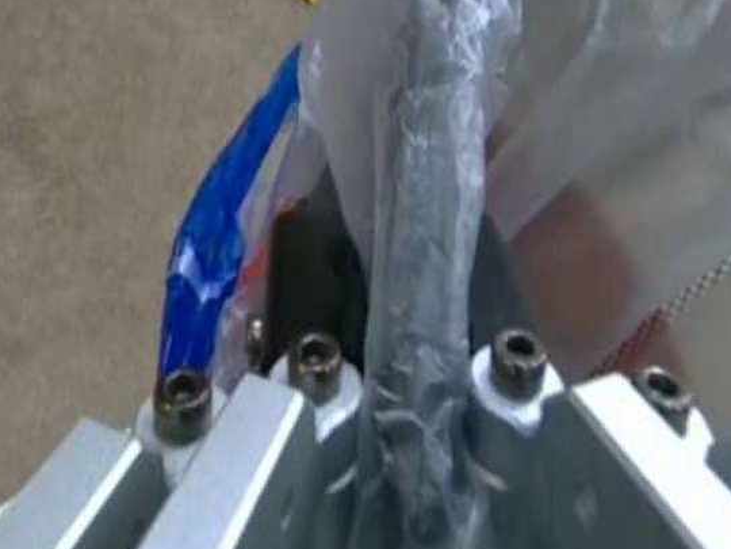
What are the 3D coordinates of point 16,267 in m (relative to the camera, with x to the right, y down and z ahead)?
(-0.256, -0.003, 0.466)

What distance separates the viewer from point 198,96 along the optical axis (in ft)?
1.952

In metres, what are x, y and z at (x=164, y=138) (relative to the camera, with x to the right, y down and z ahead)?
(-0.176, -0.089, 0.562)

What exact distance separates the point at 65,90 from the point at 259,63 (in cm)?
19.0

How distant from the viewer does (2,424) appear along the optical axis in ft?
1.406

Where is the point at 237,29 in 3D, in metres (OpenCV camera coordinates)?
(-0.129, -0.186, 0.647)

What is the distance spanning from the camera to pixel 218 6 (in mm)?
644

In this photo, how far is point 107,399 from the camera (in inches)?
18.41

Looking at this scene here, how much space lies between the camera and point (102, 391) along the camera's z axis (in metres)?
0.466

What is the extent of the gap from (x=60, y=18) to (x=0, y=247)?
17.9 cm

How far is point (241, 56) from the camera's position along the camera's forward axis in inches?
25.03

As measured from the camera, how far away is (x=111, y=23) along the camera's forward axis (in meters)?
0.578

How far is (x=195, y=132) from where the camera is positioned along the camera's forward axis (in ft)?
1.906

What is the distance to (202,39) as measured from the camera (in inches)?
24.38
